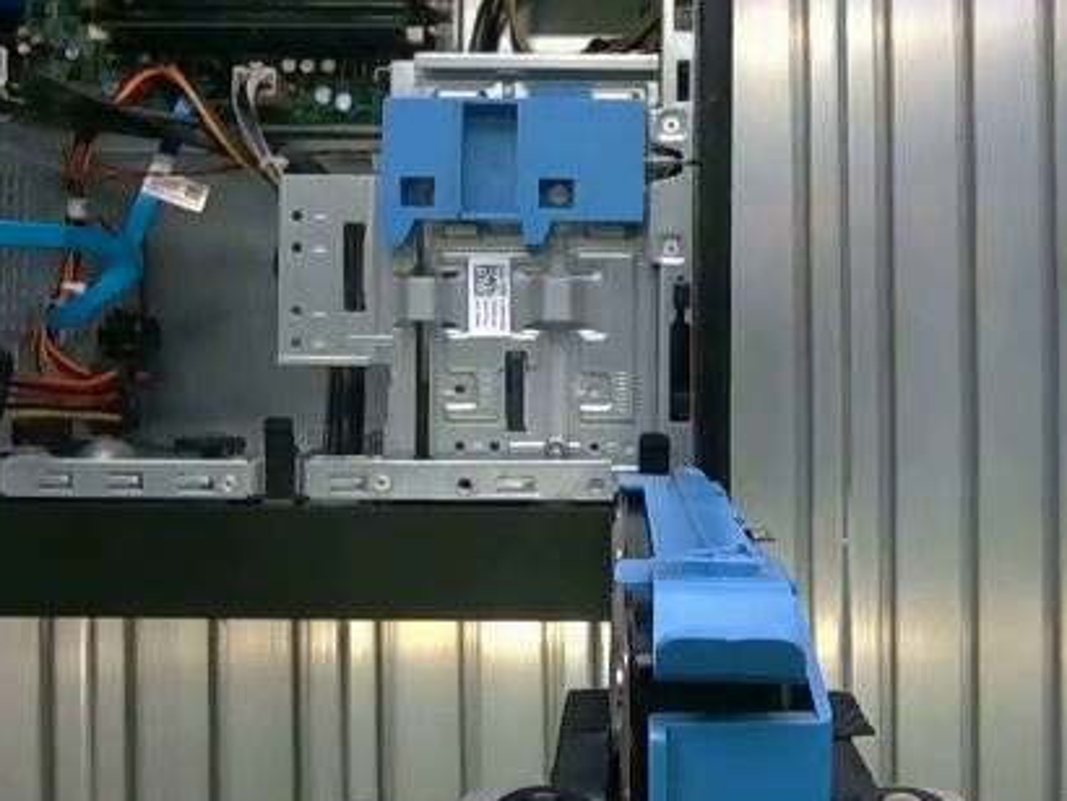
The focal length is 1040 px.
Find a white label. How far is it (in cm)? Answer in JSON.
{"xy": [490, 271], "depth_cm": 32.6}
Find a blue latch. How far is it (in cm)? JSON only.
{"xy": [534, 162], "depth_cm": 31.8}
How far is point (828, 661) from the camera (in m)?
0.492
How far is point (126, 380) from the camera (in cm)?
34.6
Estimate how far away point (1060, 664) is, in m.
0.494
